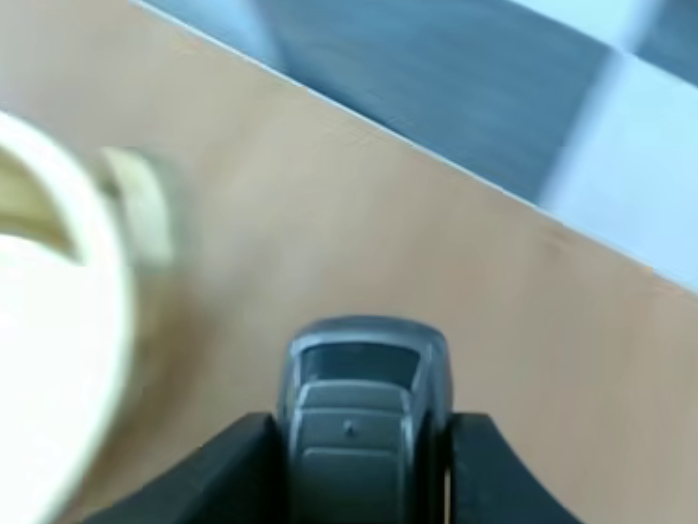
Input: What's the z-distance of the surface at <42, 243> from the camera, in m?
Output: 0.296 m
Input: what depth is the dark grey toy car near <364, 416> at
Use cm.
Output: 10.4 cm
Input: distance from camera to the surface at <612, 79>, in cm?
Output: 25.4 cm
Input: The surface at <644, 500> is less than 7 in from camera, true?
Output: no
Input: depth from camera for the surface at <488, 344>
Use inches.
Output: 11.2 in
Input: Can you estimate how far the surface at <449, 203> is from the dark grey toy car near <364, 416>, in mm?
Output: 212 mm
